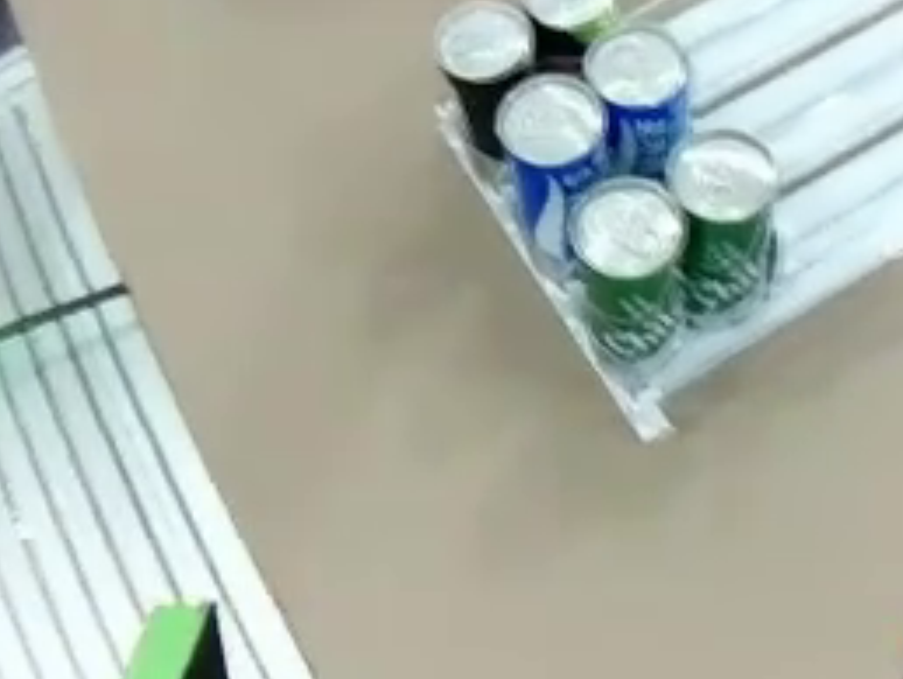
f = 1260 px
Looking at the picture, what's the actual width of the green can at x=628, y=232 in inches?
1.8 in
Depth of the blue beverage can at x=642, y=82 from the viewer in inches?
24.1 in
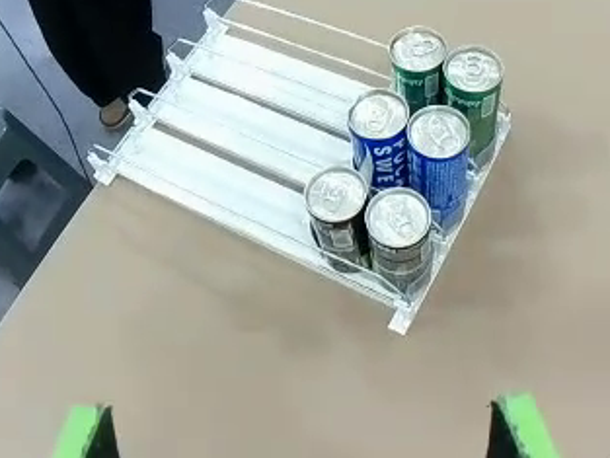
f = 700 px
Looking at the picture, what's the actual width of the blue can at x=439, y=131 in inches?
1.9 in
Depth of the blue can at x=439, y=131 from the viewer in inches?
22.0 in
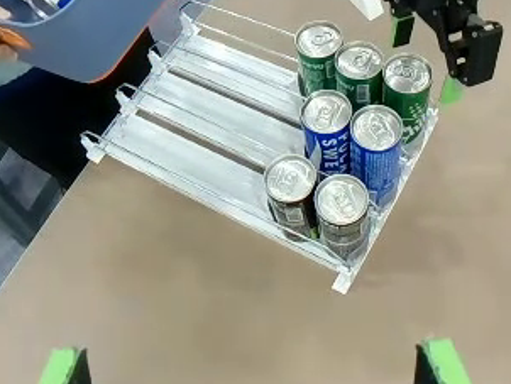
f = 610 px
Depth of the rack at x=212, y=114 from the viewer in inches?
30.8 in
